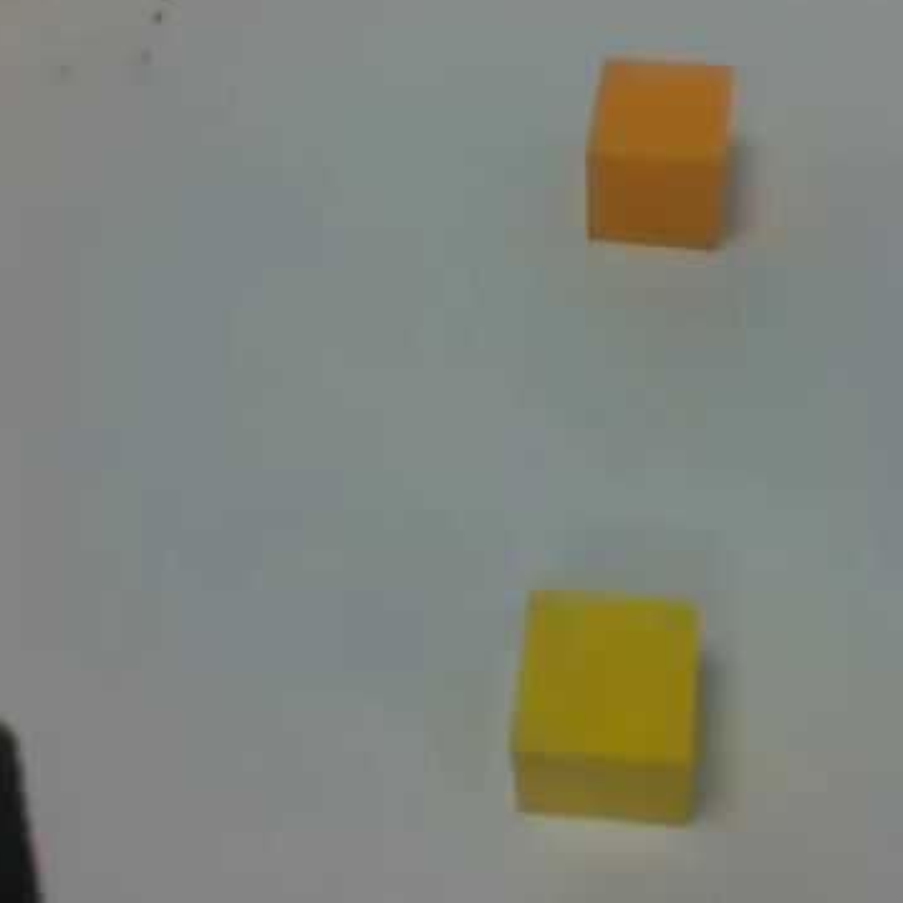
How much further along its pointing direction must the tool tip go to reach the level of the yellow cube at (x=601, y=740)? About 160 millimeters
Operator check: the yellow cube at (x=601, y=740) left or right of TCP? Right
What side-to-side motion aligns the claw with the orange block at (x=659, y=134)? Right: 47 millimeters
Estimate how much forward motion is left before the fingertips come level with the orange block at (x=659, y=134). About 310 millimeters
